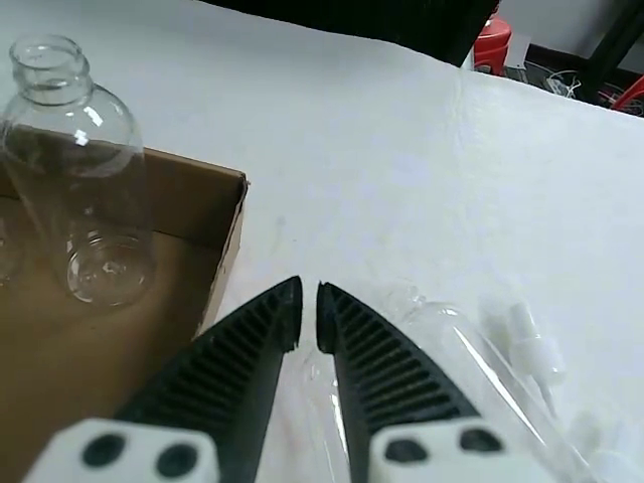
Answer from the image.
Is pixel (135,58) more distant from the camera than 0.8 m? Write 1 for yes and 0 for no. 0
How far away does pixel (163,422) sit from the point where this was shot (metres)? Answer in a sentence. Pixel (163,422) lies at roughly 0.080 m from the camera.
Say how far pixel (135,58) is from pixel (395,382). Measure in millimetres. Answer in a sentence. From pixel (135,58) to pixel (395,382) it is 347 mm.
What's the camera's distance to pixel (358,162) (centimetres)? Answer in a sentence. Pixel (358,162) appears at a camera distance of 32.3 cm.
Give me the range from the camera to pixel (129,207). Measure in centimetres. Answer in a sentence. The distance from the camera to pixel (129,207) is 18.4 cm.
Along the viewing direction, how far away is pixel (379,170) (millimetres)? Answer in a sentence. Along the camera's viewing axis, pixel (379,170) is 322 mm out.
